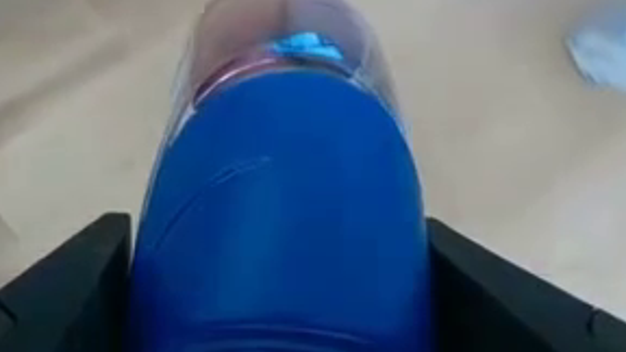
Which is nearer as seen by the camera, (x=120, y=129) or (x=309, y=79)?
(x=309, y=79)

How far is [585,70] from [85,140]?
0.28m

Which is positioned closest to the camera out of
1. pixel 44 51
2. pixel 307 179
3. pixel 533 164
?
pixel 307 179

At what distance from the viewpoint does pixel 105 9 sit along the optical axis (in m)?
0.35

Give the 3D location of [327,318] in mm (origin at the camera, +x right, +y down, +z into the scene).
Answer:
(1, 16, 83)

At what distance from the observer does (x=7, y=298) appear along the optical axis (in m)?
0.07

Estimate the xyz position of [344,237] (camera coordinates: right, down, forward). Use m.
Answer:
(0.003, 0.007, 0.086)

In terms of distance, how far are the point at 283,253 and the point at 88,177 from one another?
1.011 ft

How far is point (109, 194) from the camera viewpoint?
1.222 ft

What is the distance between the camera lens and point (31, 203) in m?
0.36

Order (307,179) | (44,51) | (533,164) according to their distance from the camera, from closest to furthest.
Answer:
(307,179) < (44,51) < (533,164)

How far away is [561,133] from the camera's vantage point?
1.367ft

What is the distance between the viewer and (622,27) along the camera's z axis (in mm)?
373

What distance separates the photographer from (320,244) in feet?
0.28

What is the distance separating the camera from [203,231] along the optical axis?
0.276 feet

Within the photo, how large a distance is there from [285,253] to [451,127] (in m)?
0.33

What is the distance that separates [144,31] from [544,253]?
0.26 m

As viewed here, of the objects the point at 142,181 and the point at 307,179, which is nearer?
the point at 307,179

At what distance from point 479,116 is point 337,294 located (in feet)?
1.10

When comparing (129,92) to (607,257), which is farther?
(607,257)

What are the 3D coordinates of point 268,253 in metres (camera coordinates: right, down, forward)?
(-0.006, 0.009, 0.083)

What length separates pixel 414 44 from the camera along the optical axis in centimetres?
39.0
